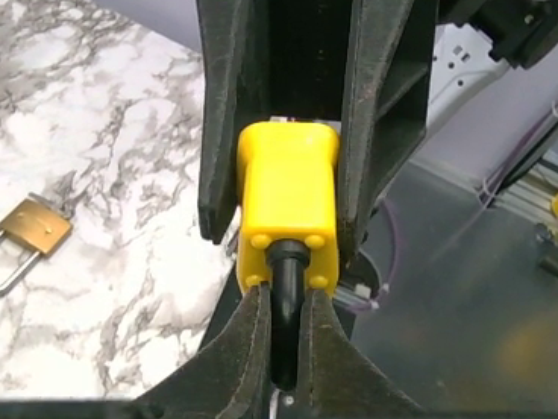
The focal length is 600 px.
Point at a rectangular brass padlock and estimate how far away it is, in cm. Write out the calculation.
Position in the image: (34, 223)
Opposite edges: (14, 210), (57, 243)
Span in the image = √((57 − 14)² + (243 − 210)²) = 54 px
Actual span ≈ 5.6 cm
Distance = focal length × actual span / span in the image = 600 × 5.6 / 54 = 62.2 cm
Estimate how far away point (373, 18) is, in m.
0.160
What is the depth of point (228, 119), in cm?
16.0
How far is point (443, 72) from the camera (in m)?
0.555
